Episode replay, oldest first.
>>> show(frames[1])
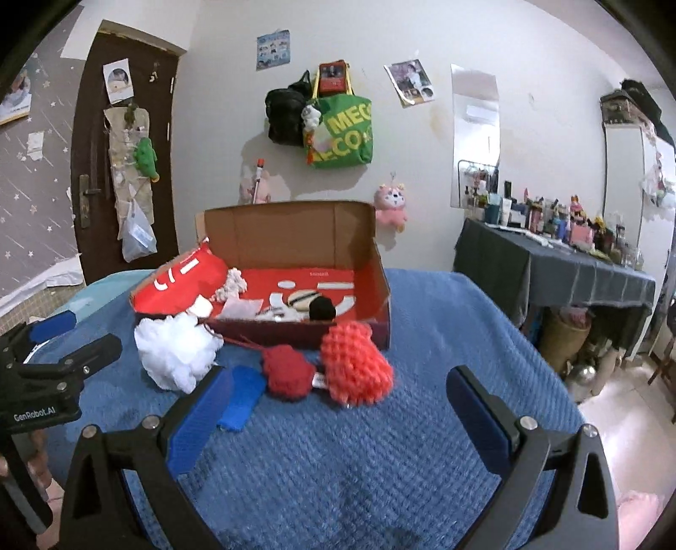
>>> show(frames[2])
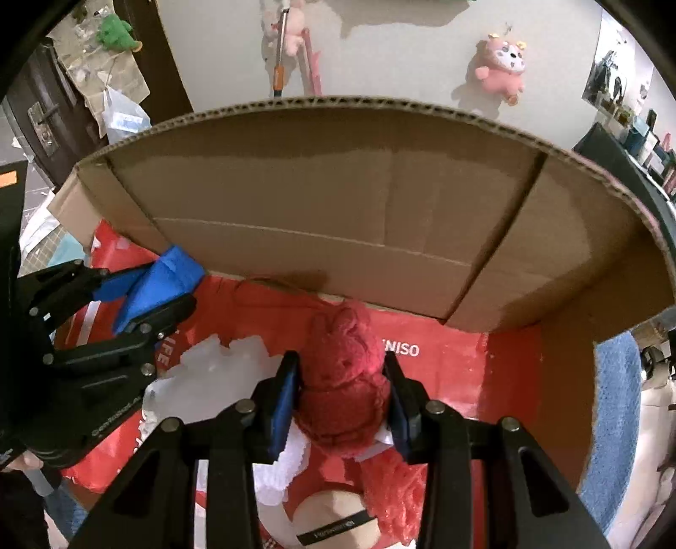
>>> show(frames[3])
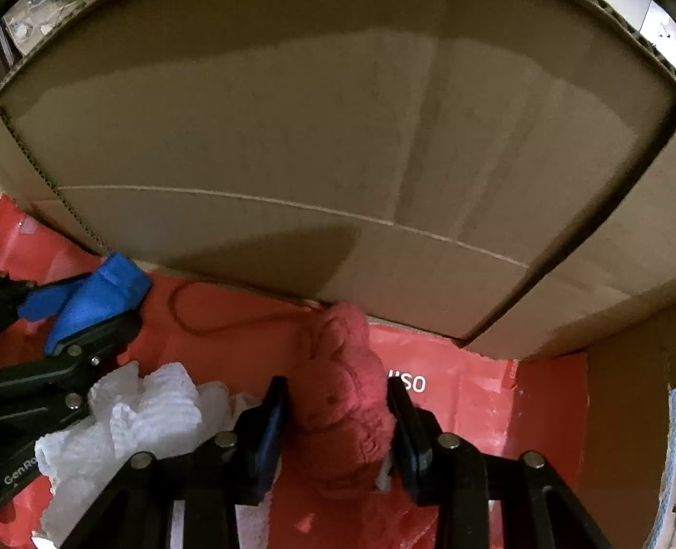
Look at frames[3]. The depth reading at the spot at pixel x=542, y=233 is 62 millimetres.
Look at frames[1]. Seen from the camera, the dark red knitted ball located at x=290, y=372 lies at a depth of 218 millimetres.
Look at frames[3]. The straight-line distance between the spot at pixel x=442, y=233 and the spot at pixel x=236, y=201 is 61 millimetres.
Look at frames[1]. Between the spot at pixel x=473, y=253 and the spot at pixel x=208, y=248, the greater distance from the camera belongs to the spot at pixel x=473, y=253.
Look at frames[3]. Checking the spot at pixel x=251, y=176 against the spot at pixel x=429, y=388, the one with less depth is the spot at pixel x=251, y=176.
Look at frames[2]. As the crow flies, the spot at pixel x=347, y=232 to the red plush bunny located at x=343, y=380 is 63 millimetres.
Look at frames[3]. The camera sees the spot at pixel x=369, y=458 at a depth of 78 millimetres.
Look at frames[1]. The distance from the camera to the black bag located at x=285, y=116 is 986 millimetres.
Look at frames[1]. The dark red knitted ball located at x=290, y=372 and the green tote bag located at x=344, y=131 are 1142 millimetres apart.
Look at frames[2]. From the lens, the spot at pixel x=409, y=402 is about 81 millimetres away.
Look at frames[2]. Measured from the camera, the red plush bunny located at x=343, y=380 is 94 millimetres away.
